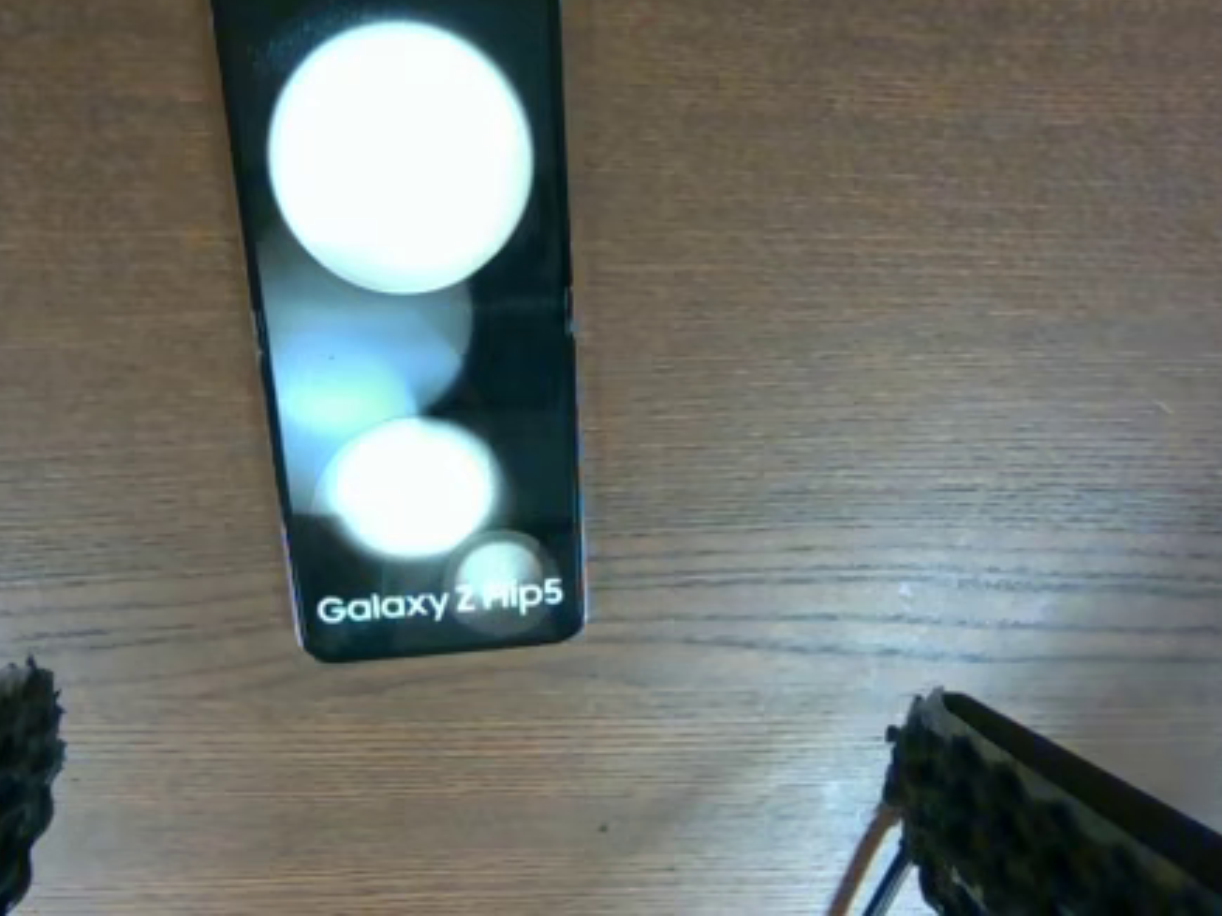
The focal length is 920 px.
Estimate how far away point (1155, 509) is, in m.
0.23
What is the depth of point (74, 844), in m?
0.24
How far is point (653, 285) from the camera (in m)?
0.21
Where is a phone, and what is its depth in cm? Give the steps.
Pixel: (386, 15)
Edges: (252, 296), (568, 275)
Apparent size = √((568 - 252)² + (296 - 275)²) = 317 px
Actual size ≈ 7.0 cm
Distance = focal length × actual size / apparent size = 920 × 7.0 / 317 = 20.3 cm
